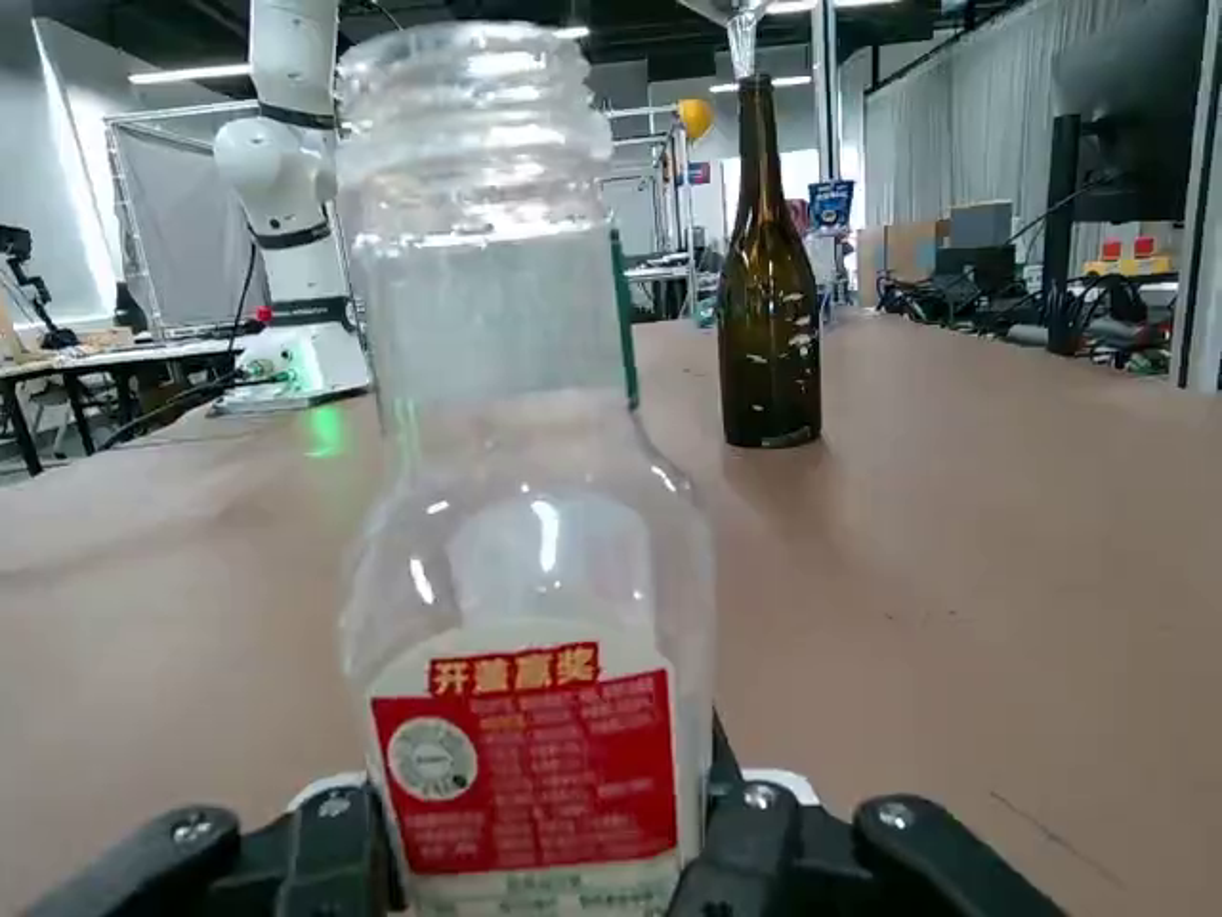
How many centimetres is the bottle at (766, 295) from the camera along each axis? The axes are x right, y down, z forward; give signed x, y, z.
(12.3, -13.4, 59.5)
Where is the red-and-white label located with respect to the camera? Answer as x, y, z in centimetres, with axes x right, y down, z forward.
(-1.1, 4.2, 10.2)
